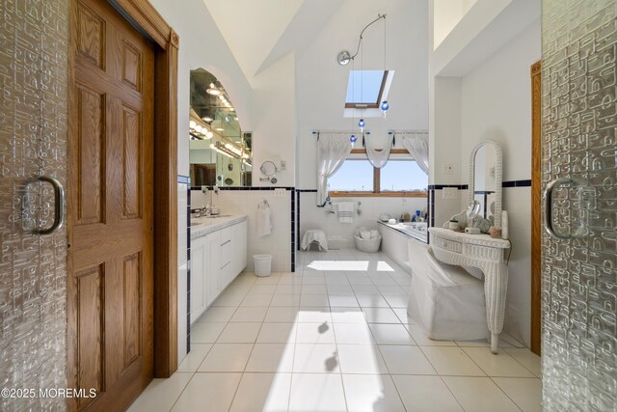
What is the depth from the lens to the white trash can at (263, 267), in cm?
336.3
